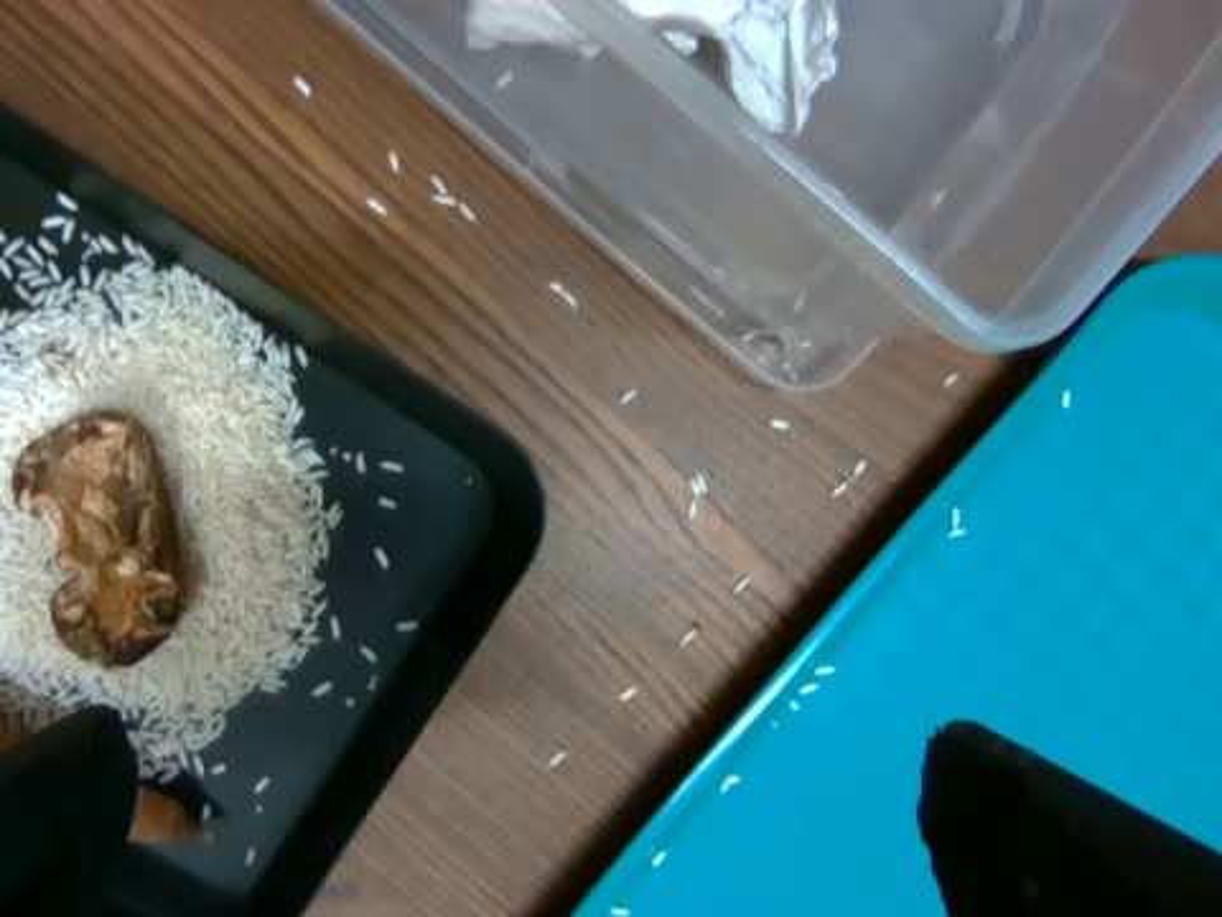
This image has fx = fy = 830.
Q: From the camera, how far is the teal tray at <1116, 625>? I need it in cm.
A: Around 28.2 centimetres
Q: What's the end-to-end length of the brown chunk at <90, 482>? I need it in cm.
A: Around 6.7 centimetres
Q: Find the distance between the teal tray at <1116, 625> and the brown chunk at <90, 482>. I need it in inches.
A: Around 13.0 inches
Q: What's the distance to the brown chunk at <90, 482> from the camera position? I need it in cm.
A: Around 22.3 centimetres
